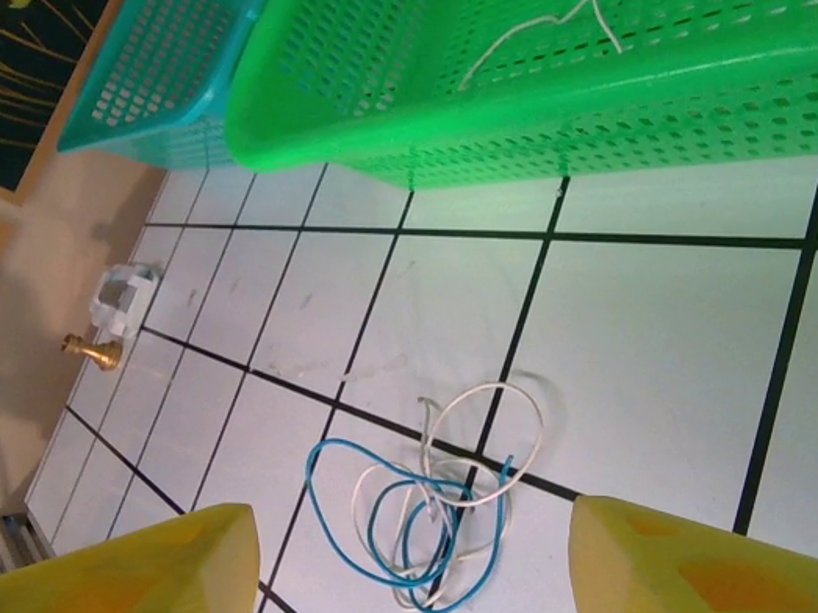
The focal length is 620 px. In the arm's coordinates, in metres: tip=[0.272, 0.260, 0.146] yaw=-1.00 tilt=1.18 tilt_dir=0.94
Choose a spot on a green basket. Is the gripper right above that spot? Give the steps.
Green basket: at (760, 44)
Going straight down, the gripper lands at: (724, 609)
Gap right in the picture ≈ 0.069 m
Gap up in the picture ≈ 0.087 m
Picture right, in the arm's axes = (cos(yaw), sin(yaw)) = (cos(-1.00), sin(-1.00)) = (0.540, -0.841)
Picture up, in the arm's axes = (-sin(yaw), cos(yaw)) = (0.841, 0.540)
Move = gap right × picture right + gap up × picture up = 0.069 × (0.540, -0.841) + 0.087 × (0.841, 0.540) = (0.110, -0.011) m
Goal = tip + move = (0.272, 0.260) + (0.110, -0.011) = (0.382, 0.249) m
Distance to move = √(0.110² + (-0.011)²) = 0.111 m
Lined up (within 0.02 m)? 0.111 ≥ 0.02, so no
